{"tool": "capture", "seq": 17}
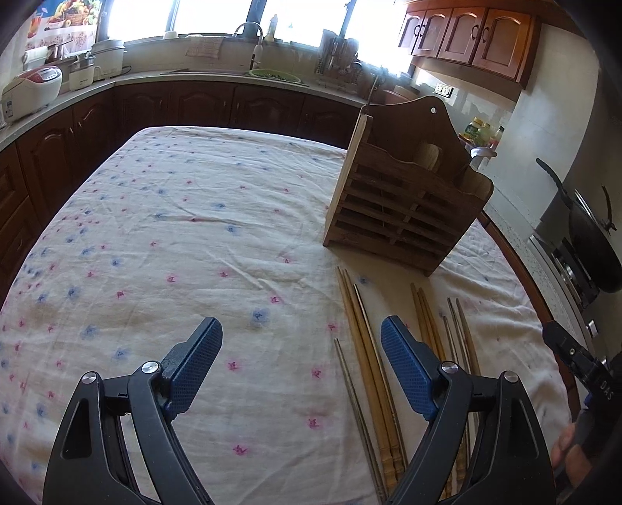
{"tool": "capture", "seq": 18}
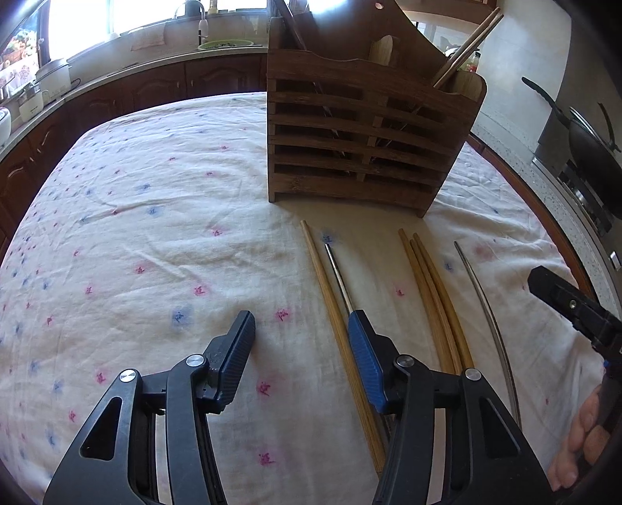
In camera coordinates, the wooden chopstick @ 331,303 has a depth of 13.4 cm.
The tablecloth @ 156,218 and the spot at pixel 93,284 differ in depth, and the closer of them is the spot at pixel 93,284.
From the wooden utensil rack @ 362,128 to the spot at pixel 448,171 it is 8.1 cm.
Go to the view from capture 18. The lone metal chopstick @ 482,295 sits 14.8 cm from the camera.
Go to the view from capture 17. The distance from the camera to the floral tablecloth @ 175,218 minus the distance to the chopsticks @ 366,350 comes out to 5.0 cm.
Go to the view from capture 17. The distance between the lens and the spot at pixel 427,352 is 8.0 cm.
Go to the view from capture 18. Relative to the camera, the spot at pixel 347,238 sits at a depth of 16.7 cm.
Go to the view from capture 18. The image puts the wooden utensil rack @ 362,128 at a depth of 13.5 cm.
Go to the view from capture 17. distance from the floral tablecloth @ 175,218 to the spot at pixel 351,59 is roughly 152.8 cm
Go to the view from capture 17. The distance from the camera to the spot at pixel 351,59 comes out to 109.4 cm.
